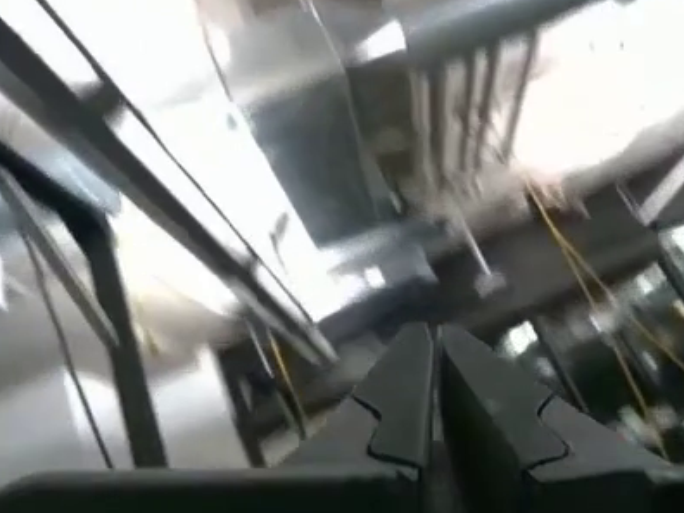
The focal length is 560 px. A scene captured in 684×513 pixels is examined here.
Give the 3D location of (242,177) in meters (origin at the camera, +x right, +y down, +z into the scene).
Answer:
(-0.439, -0.357, 2.568)

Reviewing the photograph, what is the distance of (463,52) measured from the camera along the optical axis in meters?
2.354

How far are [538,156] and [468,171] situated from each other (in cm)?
62.8

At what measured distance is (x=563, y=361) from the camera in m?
4.725

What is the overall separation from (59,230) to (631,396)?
4.721 metres

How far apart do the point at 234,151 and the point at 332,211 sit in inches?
34.48

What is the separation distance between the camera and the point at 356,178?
9.599ft

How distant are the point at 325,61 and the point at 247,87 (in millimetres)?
309

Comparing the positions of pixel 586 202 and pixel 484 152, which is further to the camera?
pixel 586 202

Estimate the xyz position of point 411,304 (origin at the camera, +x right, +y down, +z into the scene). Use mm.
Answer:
(668, 454, 5274)

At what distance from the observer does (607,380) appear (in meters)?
4.582

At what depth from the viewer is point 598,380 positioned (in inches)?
181.42

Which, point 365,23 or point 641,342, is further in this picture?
point 641,342

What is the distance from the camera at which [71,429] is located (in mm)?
4039

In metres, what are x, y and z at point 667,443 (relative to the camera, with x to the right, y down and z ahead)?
(2.613, 1.500, 4.283)

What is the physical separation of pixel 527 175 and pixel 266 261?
268.6 cm

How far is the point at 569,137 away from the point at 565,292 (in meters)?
1.458

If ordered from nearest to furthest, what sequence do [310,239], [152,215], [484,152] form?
[152,215] < [310,239] < [484,152]

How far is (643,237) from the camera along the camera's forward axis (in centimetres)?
481.5

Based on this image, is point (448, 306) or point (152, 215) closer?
point (152, 215)

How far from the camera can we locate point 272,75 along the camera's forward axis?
214.9cm

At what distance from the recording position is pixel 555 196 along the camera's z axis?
521.7 centimetres

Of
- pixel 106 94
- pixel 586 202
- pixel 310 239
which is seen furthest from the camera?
pixel 586 202
